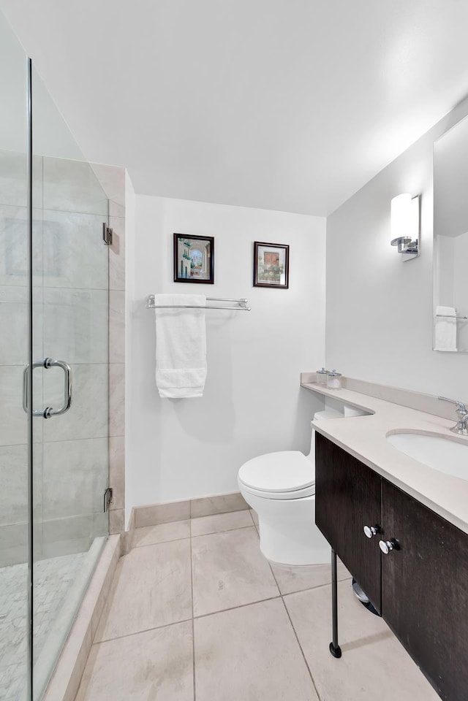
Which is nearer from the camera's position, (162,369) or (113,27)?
(113,27)

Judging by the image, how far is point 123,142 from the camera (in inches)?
48.3

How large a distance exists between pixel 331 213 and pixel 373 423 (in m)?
1.52

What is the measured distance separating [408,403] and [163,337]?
1348 millimetres

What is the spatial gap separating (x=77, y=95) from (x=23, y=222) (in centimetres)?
56

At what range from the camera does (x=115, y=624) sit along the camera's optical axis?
108 cm

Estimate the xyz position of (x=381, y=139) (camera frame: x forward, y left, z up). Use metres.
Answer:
(1.19, -0.67, 0.96)

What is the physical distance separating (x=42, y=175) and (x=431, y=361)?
175 cm

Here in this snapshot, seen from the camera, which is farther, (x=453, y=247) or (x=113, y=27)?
(x=453, y=247)

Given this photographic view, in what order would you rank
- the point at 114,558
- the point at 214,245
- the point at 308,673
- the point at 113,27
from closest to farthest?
1. the point at 113,27
2. the point at 308,673
3. the point at 114,558
4. the point at 214,245

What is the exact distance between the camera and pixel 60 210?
3.56 ft

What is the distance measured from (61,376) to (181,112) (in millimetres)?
1204

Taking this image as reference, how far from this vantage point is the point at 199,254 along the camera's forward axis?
66.9 inches

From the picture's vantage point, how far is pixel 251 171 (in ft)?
4.68

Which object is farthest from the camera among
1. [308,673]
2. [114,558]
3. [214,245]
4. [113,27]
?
[214,245]

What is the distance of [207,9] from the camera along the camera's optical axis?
73 cm

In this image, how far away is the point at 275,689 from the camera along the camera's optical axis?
34.6 inches

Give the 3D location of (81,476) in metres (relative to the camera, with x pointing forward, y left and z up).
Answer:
(1.23, 0.72, -0.59)

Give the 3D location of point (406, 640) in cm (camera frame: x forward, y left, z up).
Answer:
(58, -38, -65)

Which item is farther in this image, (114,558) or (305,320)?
(305,320)

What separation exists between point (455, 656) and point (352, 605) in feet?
2.96

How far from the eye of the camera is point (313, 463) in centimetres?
152

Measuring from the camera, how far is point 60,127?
3.51ft
